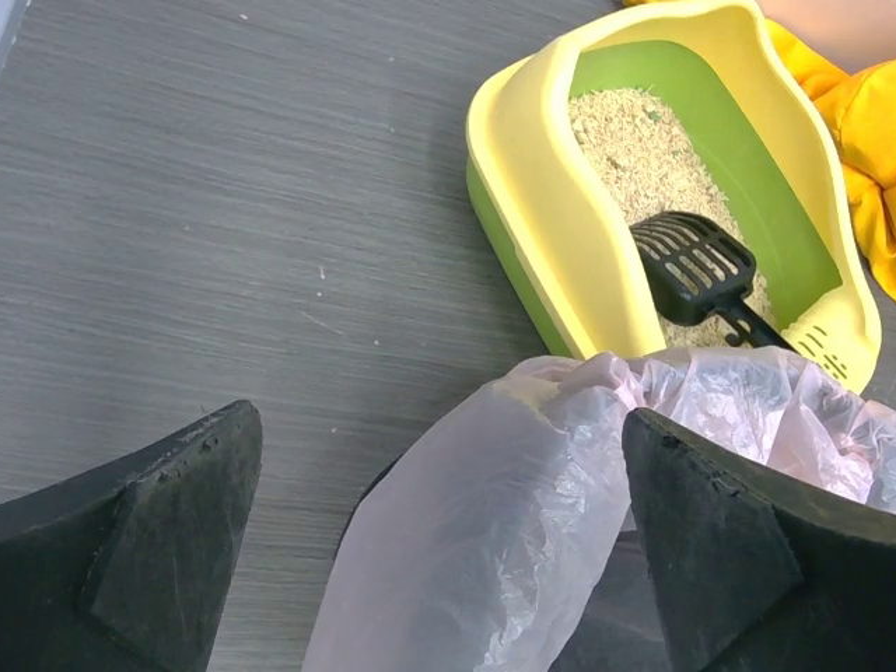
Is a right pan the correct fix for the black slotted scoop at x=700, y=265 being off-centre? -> yes
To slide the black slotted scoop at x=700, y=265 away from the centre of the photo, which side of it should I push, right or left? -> left
